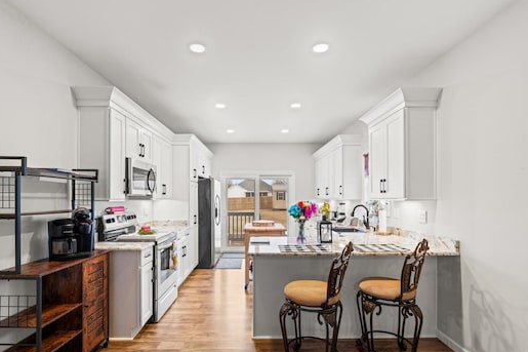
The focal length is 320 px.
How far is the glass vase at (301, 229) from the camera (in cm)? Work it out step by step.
Edges: (302, 216), (301, 243)
Actual span ≈ 30.3 cm
Span in pixels = sqrt((302 - 301)^2 + (243 - 216)^2) = 27 px
Depth = focal length * actual span / span in pixels = 320 * 30.3 / 27 = 359.1 cm
